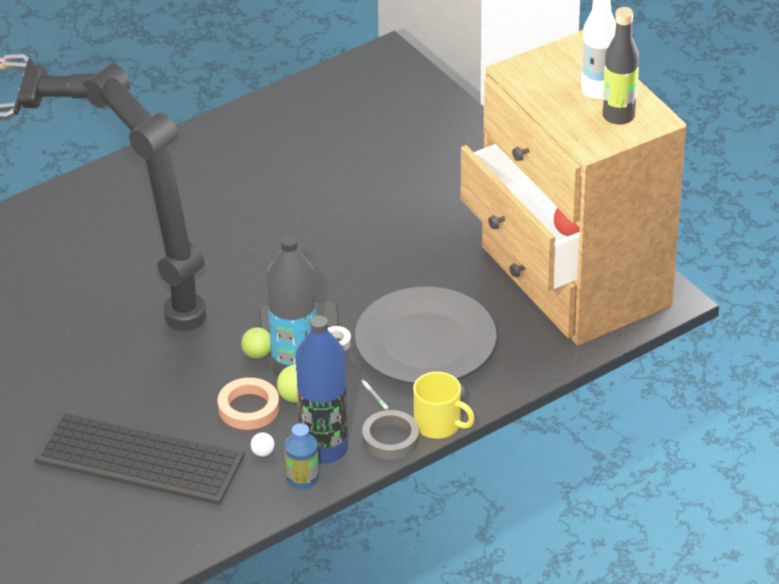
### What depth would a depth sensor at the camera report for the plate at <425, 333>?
~534 cm

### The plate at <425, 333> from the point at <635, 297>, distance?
~40 cm

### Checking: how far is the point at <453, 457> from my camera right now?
~616 cm

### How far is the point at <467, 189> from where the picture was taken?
~535 cm

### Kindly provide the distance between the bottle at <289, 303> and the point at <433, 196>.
~62 cm

